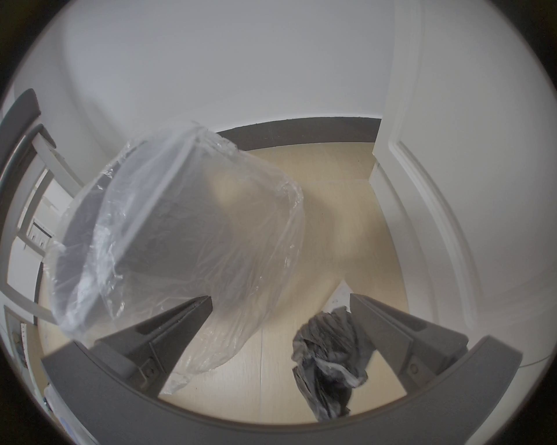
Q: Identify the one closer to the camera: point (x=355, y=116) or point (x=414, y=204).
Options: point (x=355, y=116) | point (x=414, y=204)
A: point (x=414, y=204)
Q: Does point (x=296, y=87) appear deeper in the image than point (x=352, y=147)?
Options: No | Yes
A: No
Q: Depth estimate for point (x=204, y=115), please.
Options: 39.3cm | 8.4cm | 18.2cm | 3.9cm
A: 39.3cm
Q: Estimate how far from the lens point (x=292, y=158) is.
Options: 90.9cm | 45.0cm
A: 45.0cm
